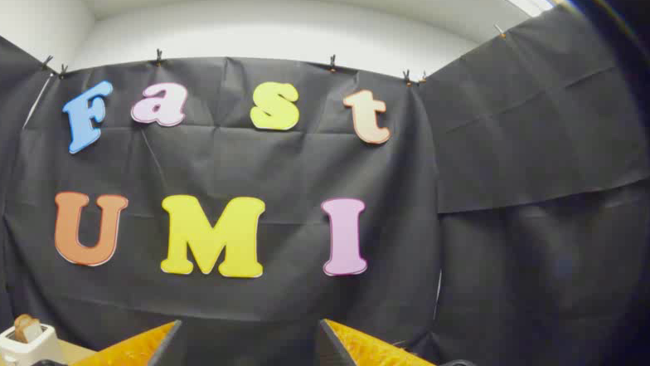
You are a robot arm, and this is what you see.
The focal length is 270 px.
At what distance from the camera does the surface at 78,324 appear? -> Approximately 19.4 in.
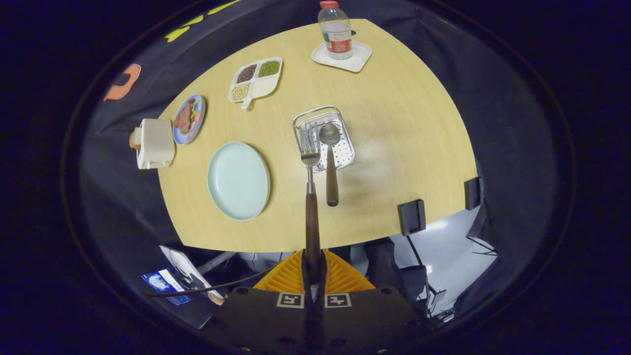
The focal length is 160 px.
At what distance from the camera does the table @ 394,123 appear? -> Approximately 11.0 in.
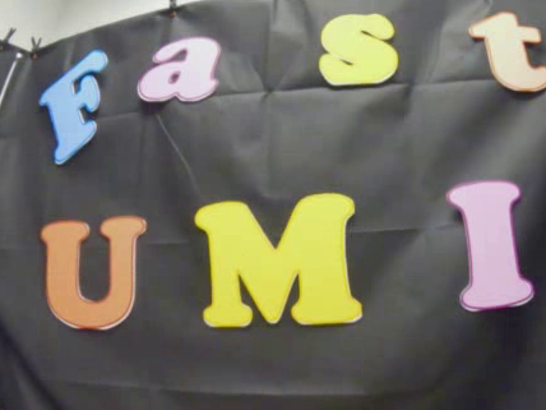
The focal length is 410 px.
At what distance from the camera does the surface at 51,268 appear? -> Approximately 36.4 in.
